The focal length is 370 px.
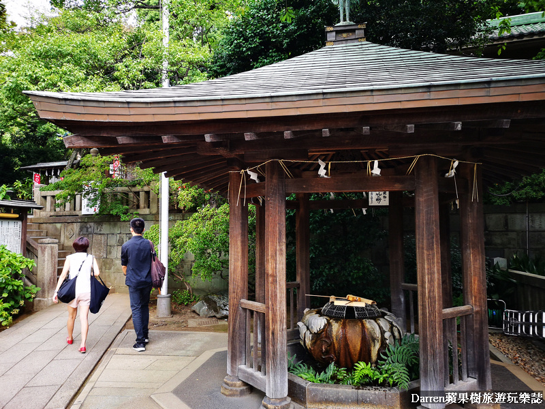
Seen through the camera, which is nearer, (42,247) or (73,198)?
(42,247)

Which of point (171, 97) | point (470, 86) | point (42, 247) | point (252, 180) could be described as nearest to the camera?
point (470, 86)

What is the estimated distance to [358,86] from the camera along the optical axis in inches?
128

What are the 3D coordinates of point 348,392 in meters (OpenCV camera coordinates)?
(0.80, 1.99, 3.92)

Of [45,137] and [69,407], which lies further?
[45,137]

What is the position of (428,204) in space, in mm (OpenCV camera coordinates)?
(1609, 4, 3824)

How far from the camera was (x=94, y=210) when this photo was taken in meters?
12.0

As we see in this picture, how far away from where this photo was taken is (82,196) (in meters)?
12.0

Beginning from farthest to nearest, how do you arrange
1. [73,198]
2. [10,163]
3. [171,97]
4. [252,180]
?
[10,163], [73,198], [252,180], [171,97]

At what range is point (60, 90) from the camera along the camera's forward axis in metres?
9.73

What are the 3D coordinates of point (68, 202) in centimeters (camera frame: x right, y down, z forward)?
(-693, -8, 1262)

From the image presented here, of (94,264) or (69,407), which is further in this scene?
(94,264)

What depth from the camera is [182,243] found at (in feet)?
29.8

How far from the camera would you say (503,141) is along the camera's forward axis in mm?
3789

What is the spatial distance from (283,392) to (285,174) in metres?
2.39

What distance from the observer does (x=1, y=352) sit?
5.77 m

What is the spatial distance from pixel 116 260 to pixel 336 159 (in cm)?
882

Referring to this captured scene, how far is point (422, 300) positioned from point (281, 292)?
1481 millimetres

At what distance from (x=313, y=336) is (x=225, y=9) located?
11.8 metres

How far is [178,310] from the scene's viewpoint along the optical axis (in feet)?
32.1

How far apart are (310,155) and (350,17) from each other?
5913 mm

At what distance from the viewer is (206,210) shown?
922 cm

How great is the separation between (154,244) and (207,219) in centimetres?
151
